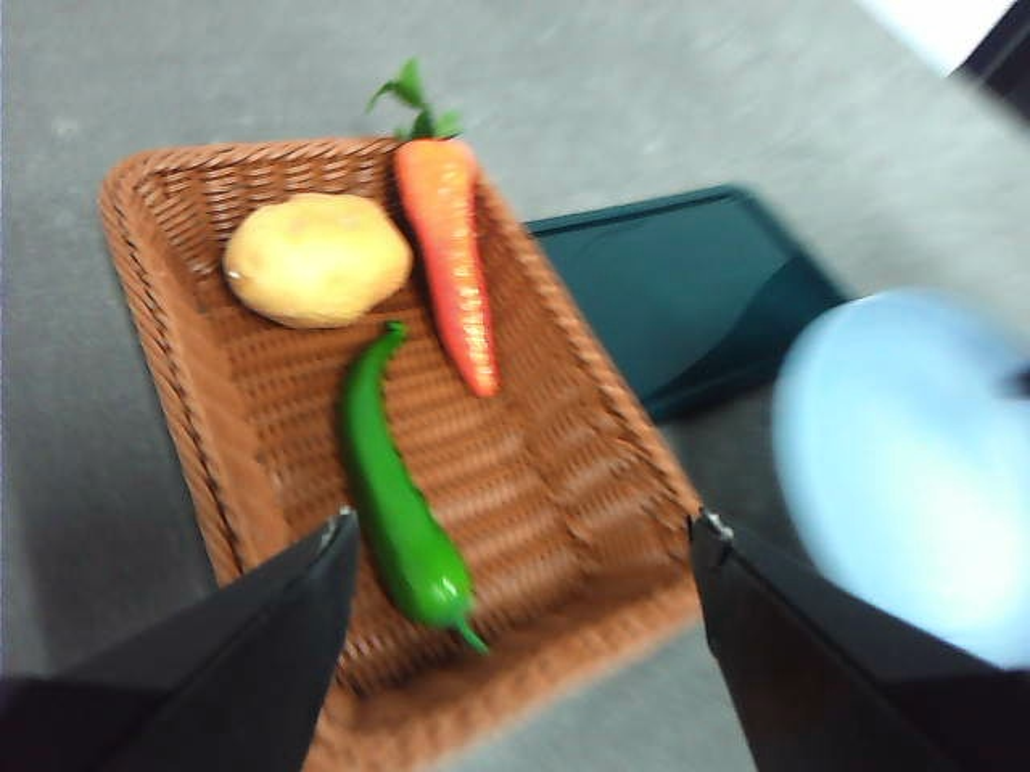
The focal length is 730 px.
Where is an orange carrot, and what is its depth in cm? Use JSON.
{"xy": [448, 259], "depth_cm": 37.5}
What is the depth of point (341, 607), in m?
0.12
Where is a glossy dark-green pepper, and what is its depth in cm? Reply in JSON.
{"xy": [395, 491], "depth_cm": 31.5}
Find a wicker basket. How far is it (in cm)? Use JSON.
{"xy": [179, 388], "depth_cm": 28.7}
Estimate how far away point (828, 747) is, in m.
0.09
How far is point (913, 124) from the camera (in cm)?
77.2
